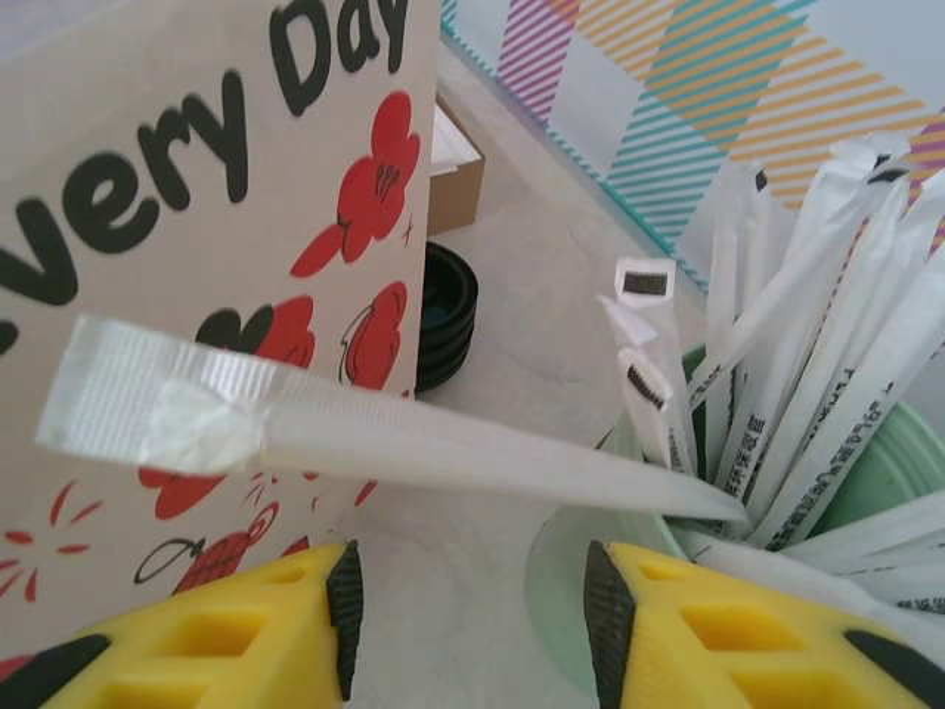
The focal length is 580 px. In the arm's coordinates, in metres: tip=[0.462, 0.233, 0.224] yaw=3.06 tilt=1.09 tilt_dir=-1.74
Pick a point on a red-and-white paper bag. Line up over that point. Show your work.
Red-and-white paper bag: pixel (177, 222)
Going straight down, the gripper lands at: (397, 701)
Error right in the picture ≈ -0.051 m
Error up in the picture ≈ 0.045 m
Picture right, in the arm's axes = (cos(yaw), sin(yaw)) = (cos(3.06), sin(3.06)) = (-0.997, 0.082)
Picture up, in the arm's axes = (-sin(yaw), cos(yaw)) = (-0.082, -0.997)
Move = error right * picture right + error up * picture up = -0.051 * (-0.997, 0.082) + 0.045 * (-0.082, -0.997) = (0.047, -0.049) m
Target = tip + move = (0.462, 0.233) + (0.047, -0.049) = (0.509, 0.184) m
Distance to move = sqrt(0.047^2 + (-0.049)^2) = 0.068 m
Lined up before moving (within 0.02 m)? 0.068 >= 0.02, so no
